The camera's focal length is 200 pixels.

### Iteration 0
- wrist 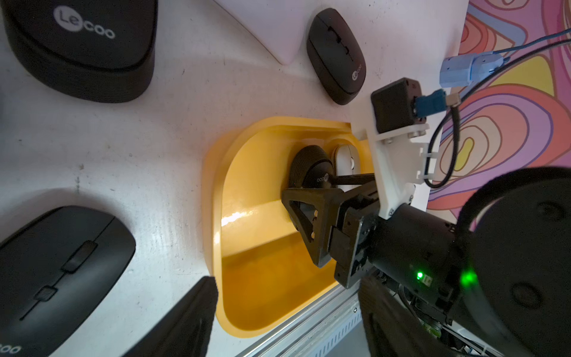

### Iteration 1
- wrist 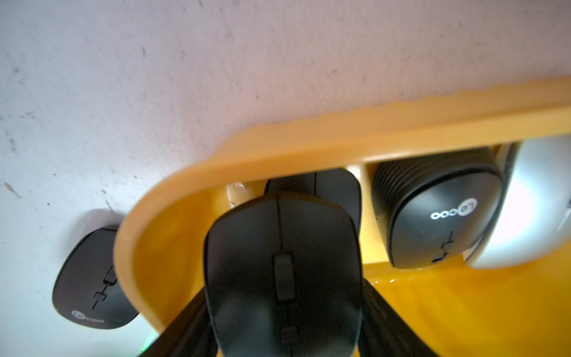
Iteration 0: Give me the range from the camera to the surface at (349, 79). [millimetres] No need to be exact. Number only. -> 224

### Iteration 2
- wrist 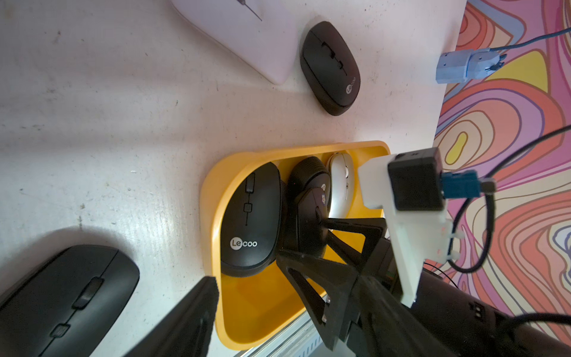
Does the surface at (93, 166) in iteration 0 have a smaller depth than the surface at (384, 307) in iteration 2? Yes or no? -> no
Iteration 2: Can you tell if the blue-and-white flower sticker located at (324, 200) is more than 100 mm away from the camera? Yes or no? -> yes
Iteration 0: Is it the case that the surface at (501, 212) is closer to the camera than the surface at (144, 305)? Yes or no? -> yes
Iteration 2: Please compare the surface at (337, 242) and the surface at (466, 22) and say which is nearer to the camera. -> surface at (337, 242)
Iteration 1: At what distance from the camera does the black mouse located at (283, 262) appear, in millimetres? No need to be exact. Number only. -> 68
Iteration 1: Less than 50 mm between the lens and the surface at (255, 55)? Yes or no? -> no
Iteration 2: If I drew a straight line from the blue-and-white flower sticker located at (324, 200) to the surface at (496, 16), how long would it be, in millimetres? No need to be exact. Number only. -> 663
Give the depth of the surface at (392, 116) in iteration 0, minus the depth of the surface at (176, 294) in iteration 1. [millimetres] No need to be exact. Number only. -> 64
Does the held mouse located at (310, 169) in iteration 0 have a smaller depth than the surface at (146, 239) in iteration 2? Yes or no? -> no
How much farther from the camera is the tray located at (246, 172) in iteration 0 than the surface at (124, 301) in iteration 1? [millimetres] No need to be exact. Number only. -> 56
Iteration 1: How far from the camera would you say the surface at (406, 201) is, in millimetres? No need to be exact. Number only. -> 96
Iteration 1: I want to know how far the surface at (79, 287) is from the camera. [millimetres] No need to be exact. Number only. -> 133
